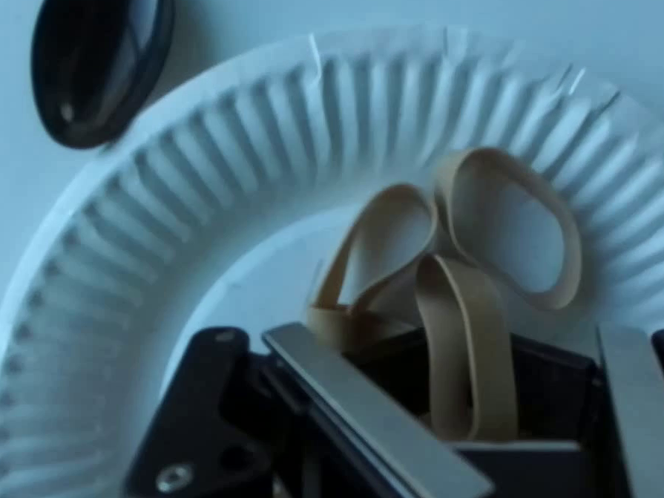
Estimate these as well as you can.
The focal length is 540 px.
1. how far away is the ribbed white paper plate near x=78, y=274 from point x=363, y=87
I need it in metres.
Just about 0.092 m.
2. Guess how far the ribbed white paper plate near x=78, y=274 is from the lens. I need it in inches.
5.8 in, roughly.
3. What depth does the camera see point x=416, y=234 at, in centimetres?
It's roughly 15.5 cm from the lens.
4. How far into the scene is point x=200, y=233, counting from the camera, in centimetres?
15.3 cm or so.
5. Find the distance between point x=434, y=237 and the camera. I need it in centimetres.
It's roughly 15.2 cm from the lens.
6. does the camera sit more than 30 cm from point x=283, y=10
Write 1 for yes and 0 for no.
0
